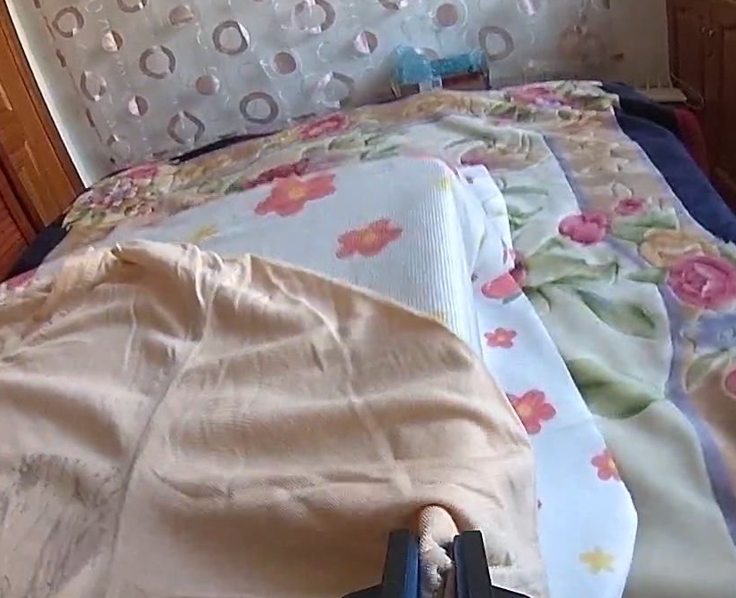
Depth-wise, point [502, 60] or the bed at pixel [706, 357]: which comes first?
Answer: bed at pixel [706, 357]
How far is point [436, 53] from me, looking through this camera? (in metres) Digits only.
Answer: 1.817
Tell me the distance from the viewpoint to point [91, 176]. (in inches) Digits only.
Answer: 85.4
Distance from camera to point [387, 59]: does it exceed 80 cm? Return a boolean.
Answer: true
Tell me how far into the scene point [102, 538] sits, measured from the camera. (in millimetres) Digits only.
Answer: 177
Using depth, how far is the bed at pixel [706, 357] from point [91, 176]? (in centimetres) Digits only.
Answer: 235.5
